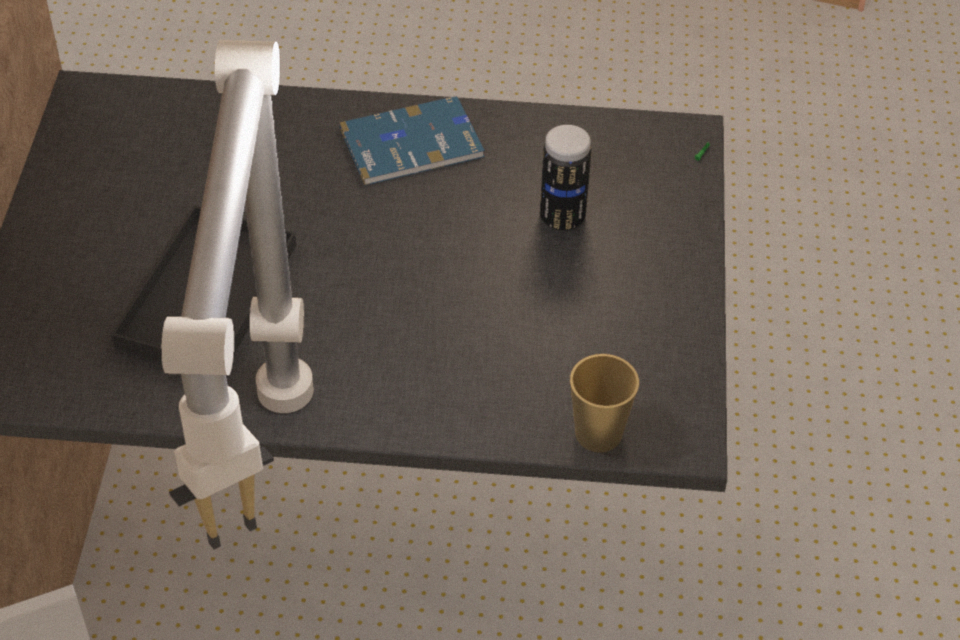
A string stretched from point [270, 109] to the book near [411, 140] would measure 69 cm.
The camera is separated from the book near [411, 140] by 250 cm.
Relative to the camera, the cup near [606, 390] sits at a depth of 216 cm.
From the viewpoint of this photo, the jar near [565, 177] is 232 cm away.
Of point [270, 109] and point [426, 169], the one nearer the lens is point [270, 109].
The z-distance from the camera to point [499, 122] is 255 cm.
The camera's distance to point [181, 283] comes out to 233 cm.
